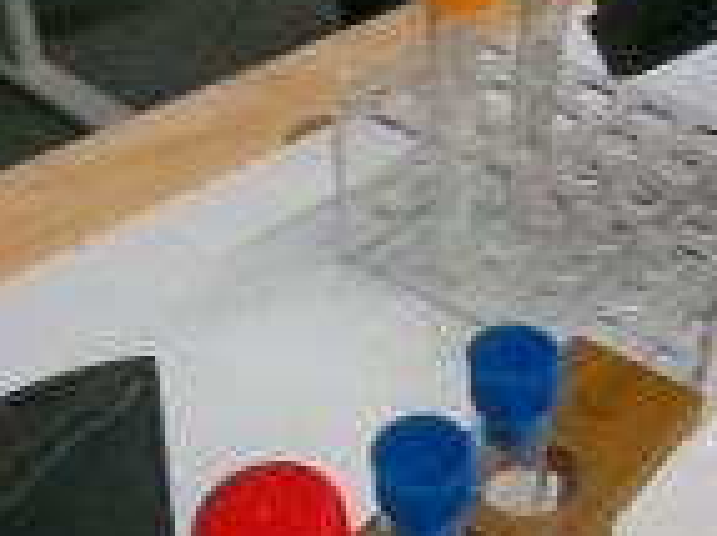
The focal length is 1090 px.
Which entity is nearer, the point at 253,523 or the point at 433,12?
the point at 253,523

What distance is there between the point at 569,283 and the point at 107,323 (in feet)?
0.530

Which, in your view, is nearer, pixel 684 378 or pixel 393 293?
pixel 684 378

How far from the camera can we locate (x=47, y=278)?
0.424m

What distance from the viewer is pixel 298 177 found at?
0.479 metres

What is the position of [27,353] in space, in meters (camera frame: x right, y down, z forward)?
(-0.107, 0.029, 0.389)

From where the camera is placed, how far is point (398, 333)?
0.391 m

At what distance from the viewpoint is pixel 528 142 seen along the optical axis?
14.24 inches

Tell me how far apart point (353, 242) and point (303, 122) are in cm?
16.3

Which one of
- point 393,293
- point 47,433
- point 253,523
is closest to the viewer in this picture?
point 47,433

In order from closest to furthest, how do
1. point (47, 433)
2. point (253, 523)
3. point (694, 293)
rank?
point (47, 433) < point (253, 523) < point (694, 293)

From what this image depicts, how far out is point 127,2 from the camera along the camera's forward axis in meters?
2.227

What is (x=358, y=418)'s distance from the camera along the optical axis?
0.356 meters

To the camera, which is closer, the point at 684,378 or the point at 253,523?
the point at 253,523

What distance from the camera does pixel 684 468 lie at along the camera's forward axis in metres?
0.331

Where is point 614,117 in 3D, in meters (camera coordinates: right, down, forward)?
(0.089, -0.052, 0.375)

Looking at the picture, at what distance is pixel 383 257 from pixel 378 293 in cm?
1.3

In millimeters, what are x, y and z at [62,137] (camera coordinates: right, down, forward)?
(-433, -192, 1794)

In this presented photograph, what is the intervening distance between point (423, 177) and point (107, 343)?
0.122 metres

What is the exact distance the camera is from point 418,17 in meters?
0.667

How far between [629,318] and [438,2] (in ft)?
0.374

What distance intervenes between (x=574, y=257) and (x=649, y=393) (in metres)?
0.114

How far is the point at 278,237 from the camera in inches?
17.38
